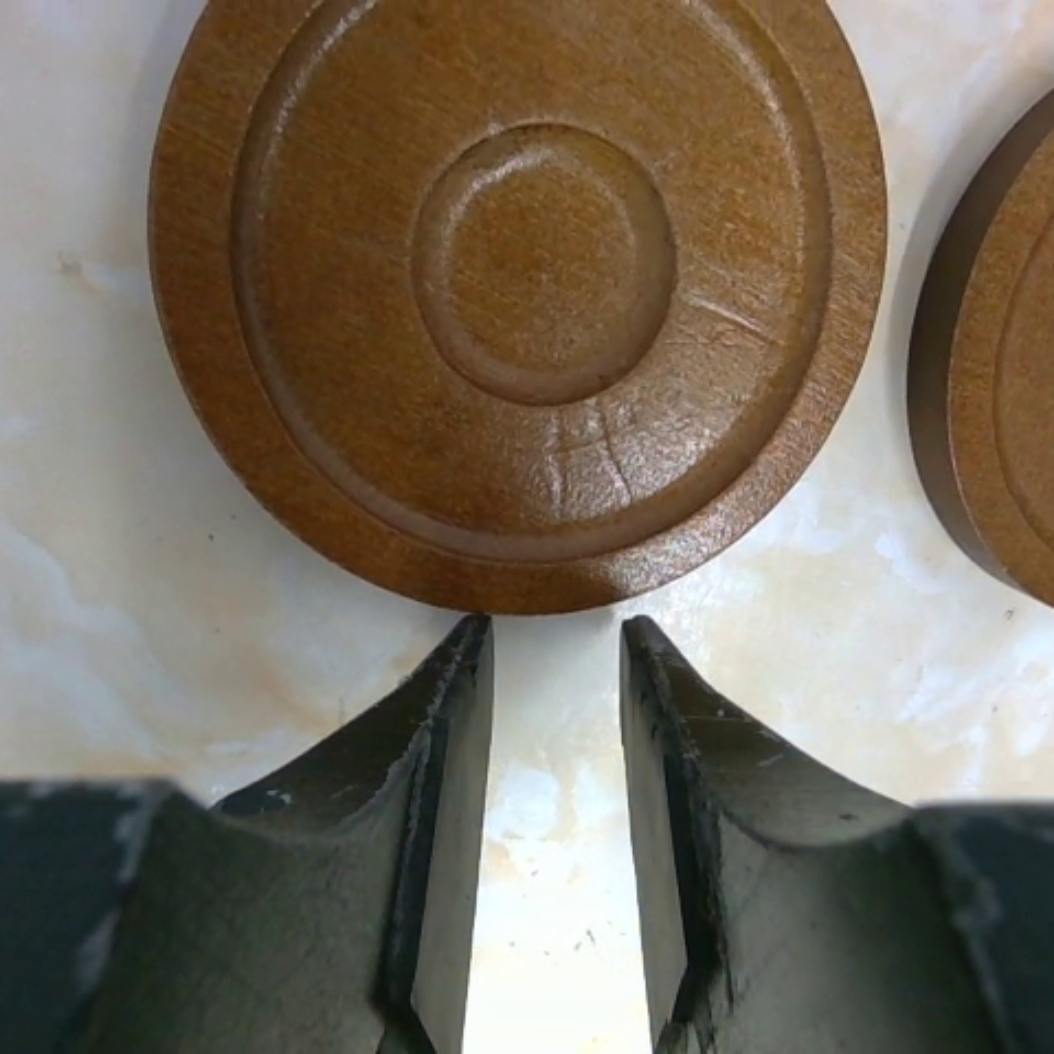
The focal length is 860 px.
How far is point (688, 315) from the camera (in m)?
0.135
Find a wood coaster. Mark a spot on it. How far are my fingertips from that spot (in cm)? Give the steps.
Where the fingertips would meet: pixel (556, 639), depth: about 14.9 cm
Wood coaster: pixel (519, 273), depth: about 12.9 cm
Forward = object depth - fingertip depth = 12.9 - 14.9 = -2.0 cm
Right of the fingertips: about -0.6 cm
Down from the fingertips: about -5.8 cm
Total distance = sqrt(forward^2 + right^2 + down^2) = sqrt((-2.0)^2 + (-0.6)^2 + (-5.8)^2) = 6.2 cm
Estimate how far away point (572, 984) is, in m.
0.183
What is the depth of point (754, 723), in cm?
9.7
